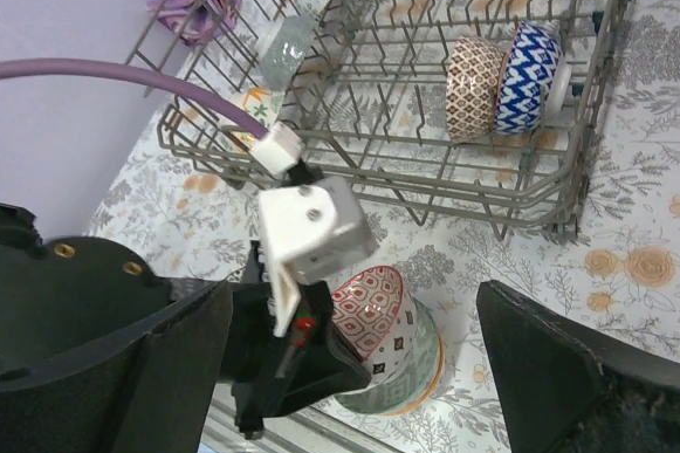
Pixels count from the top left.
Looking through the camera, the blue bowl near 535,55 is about 41.1 centimetres away.
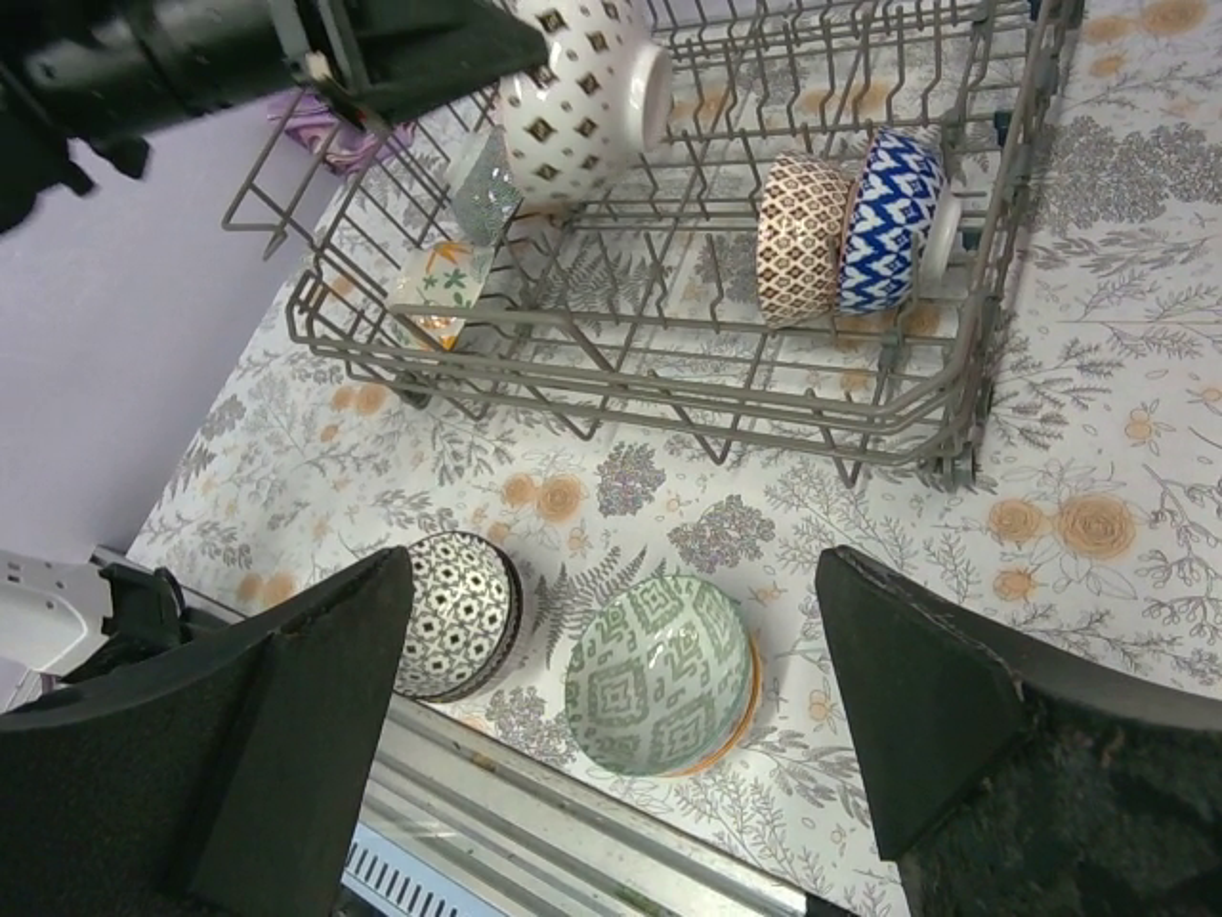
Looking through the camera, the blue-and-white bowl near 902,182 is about 41.1 centimetres away.
